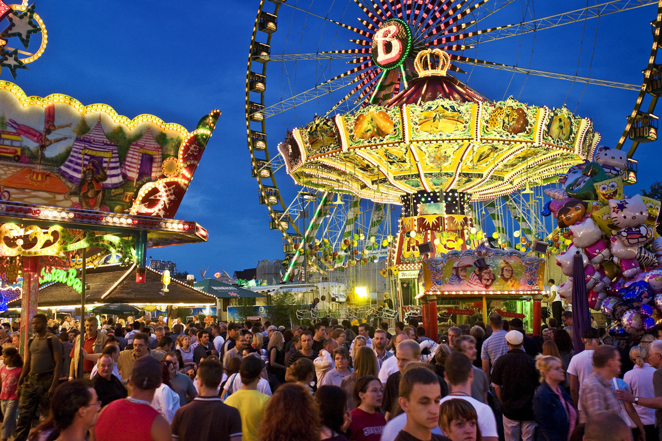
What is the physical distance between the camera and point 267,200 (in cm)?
3663

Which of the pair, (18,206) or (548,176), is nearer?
(18,206)

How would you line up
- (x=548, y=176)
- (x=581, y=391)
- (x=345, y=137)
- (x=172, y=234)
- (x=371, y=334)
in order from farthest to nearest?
1. (x=548, y=176)
2. (x=345, y=137)
3. (x=172, y=234)
4. (x=371, y=334)
5. (x=581, y=391)

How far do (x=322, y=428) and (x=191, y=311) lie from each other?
37716 millimetres

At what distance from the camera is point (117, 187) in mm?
16801

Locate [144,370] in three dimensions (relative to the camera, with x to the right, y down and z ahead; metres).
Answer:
(-1.23, 0.99, 4.25)

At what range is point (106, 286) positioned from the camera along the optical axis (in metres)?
21.7

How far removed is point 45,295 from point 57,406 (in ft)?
75.2

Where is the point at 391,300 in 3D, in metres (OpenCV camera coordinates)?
(2.86, 3.81, 30.31)

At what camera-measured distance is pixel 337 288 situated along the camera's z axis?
1562 inches

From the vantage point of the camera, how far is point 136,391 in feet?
13.8

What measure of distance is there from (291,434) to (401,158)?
2356 centimetres

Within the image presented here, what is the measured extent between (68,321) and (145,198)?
9.31 metres

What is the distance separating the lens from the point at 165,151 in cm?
1737

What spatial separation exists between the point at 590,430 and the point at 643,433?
3.17 metres

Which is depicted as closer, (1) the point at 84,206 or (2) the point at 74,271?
(1) the point at 84,206

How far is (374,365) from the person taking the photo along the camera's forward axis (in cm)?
595

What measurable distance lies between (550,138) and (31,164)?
56.7ft

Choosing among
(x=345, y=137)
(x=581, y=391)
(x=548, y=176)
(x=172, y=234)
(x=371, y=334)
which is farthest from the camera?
(x=548, y=176)

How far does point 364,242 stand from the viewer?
33.9 metres

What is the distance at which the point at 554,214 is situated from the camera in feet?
47.9

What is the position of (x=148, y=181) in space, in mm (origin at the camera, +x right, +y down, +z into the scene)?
(-4894, -1050, 17264)

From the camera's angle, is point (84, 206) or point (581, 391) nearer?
point (581, 391)
